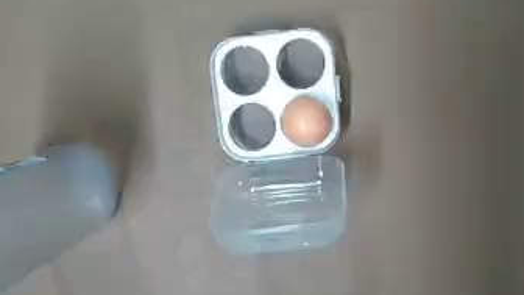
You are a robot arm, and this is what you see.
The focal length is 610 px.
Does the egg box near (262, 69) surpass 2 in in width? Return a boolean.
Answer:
True
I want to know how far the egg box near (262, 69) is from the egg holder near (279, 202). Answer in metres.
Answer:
About 0.114 m
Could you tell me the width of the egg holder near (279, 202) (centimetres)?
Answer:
About 10.0 cm
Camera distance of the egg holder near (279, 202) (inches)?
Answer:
About 20.5 in
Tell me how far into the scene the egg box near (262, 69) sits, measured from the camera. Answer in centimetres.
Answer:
About 51.5 cm
